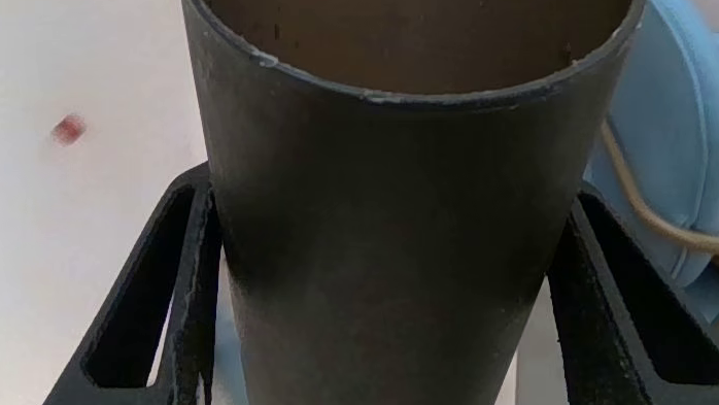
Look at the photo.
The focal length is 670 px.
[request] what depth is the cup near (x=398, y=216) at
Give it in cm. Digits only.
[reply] 9.7
